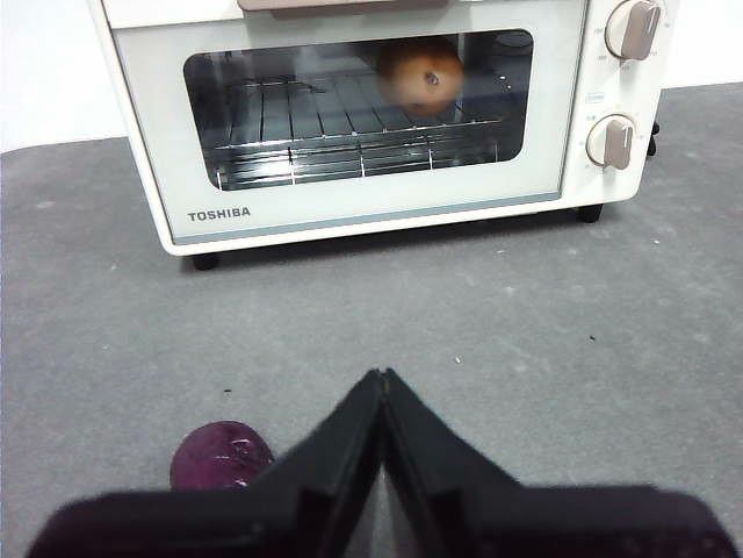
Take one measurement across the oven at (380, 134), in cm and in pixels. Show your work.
True span ≈ 36.2 cm
Edge pixels: (128, 134), (654, 134)
Apparent span = 654 - 128 = 526 px
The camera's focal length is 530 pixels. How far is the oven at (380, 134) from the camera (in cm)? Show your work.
Distance = focal length · true span / apparent span = 530 · 36.2 / 526 = 36.5 cm
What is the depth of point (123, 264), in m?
0.428
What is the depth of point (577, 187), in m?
0.405
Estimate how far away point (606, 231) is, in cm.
43.1
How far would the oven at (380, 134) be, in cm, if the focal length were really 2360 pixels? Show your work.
Distance = focal length · true span / apparent span = 2360 · 36.2 / 526 = 162.4 cm
